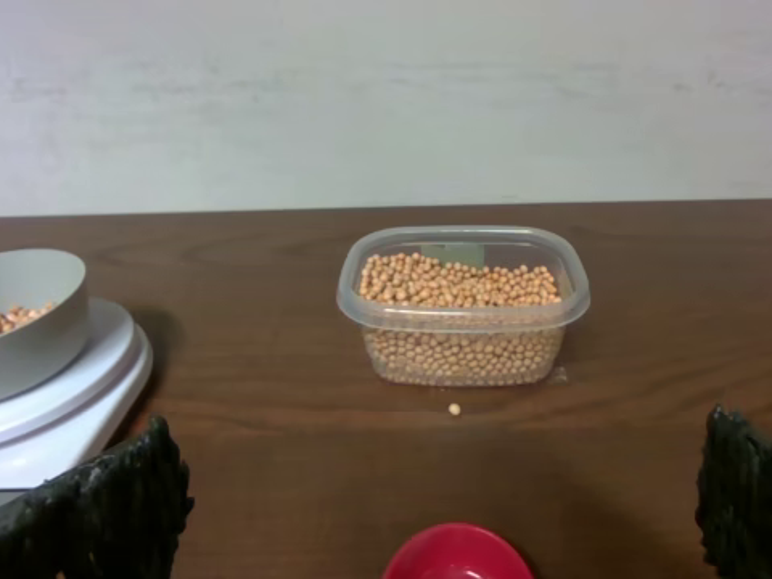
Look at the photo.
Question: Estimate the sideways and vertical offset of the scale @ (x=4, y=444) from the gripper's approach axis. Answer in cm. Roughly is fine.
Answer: 24 to the left / 13 down

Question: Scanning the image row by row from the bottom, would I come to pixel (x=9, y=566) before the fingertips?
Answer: Yep

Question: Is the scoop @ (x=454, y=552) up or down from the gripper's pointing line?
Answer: down

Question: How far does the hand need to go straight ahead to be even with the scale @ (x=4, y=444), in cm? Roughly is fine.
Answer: 15

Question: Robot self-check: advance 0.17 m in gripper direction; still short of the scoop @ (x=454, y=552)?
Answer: Nope

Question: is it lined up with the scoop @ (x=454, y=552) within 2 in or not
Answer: Nope

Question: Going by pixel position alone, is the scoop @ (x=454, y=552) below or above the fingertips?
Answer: Below

